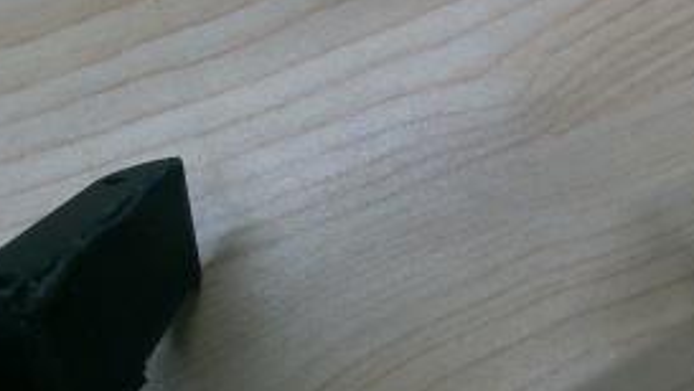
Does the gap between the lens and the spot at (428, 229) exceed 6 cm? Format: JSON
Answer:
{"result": true}
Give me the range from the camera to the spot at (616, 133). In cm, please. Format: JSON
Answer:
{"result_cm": 10.3}
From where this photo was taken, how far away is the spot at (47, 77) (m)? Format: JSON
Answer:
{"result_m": 0.120}
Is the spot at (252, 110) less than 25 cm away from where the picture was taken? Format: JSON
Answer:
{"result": true}
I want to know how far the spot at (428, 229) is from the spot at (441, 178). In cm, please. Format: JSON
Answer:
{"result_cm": 1.0}
